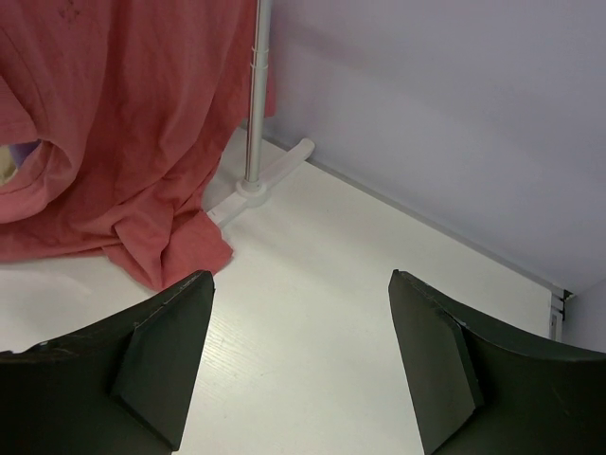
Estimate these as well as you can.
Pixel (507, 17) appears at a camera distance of 486 mm.
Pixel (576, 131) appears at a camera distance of 532 mm.
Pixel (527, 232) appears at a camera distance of 675 mm.
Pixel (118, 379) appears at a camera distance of 77 mm.
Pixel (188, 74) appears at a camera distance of 513 mm.
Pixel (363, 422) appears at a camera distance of 491 mm.
